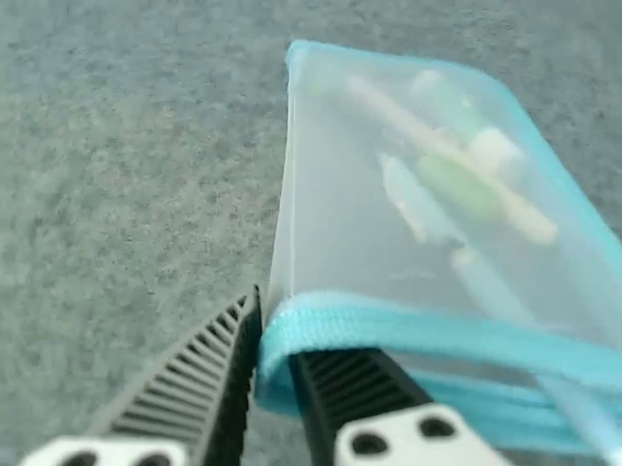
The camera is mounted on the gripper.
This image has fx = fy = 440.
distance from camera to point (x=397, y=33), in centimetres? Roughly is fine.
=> around 28 centimetres
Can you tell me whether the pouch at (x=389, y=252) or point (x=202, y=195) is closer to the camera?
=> the pouch at (x=389, y=252)
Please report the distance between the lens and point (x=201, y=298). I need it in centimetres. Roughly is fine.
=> around 19 centimetres
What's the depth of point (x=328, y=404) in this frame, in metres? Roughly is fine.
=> around 0.09 metres
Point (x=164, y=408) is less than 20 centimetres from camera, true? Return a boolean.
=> true
